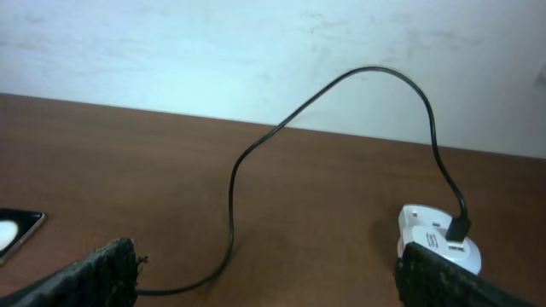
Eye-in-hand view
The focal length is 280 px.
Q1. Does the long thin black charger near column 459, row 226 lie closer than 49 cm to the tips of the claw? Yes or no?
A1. Yes

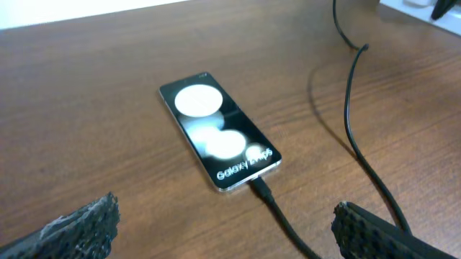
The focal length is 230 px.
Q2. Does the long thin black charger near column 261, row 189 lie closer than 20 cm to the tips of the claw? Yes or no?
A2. Yes

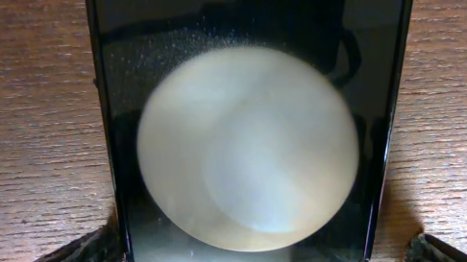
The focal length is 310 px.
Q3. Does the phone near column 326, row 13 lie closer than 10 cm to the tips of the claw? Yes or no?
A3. Yes

